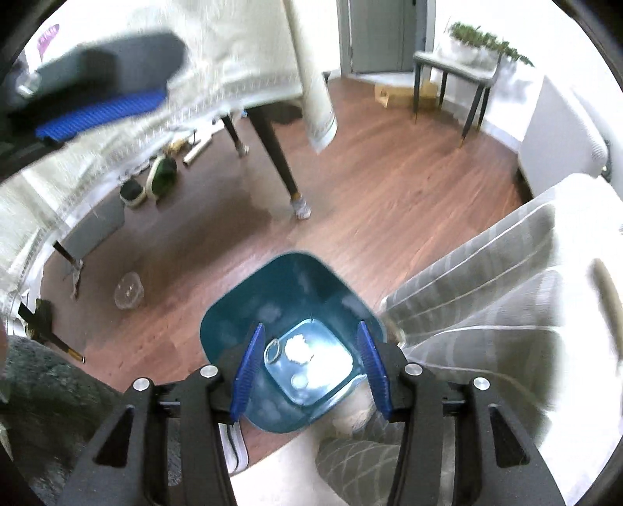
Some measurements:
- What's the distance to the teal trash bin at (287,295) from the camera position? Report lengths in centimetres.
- 47.6 centimetres.
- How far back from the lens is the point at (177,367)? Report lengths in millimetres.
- 556 millimetres.
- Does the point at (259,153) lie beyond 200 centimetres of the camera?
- No.
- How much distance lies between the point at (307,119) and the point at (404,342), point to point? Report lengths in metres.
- 0.498 metres.
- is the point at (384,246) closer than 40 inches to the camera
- Yes.
